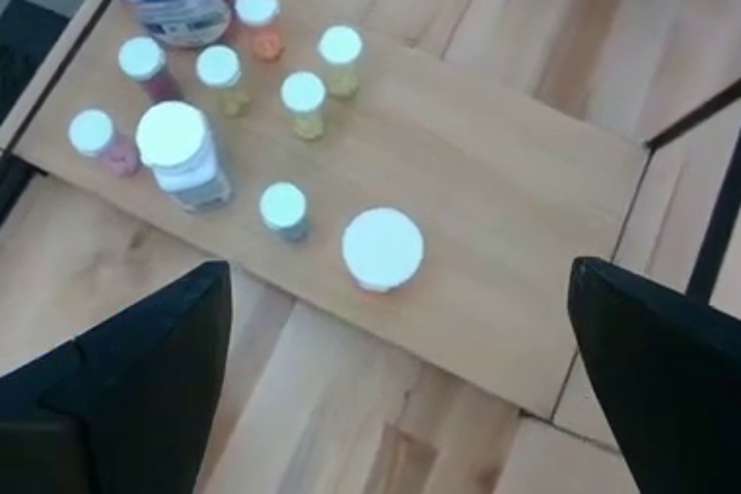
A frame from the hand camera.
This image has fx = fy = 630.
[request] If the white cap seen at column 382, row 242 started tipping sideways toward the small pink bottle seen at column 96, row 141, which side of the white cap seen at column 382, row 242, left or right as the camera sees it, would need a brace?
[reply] left
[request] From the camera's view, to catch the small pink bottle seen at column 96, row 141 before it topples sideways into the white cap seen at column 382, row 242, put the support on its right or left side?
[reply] right
